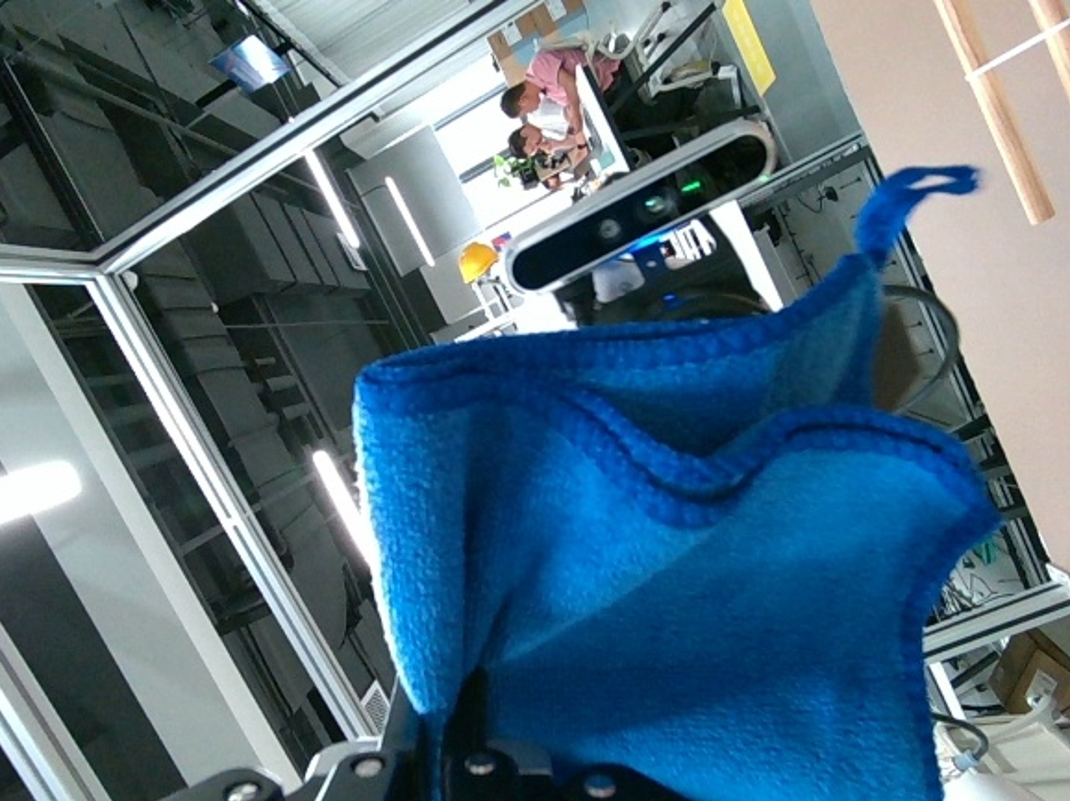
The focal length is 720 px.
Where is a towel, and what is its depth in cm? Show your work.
Position in the image: (689, 554)
Opposite edges: (378, 560), (995, 523)
Apparent size = √((995 - 378)² + (560 - 523)²) = 618 px
Actual size ≈ 11.9 cm
Distance = focal length × actual size / apparent size = 720 × 11.9 / 618 = 13.9 cm
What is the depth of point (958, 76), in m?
0.766
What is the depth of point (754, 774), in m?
0.142
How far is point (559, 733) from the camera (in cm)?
14.7
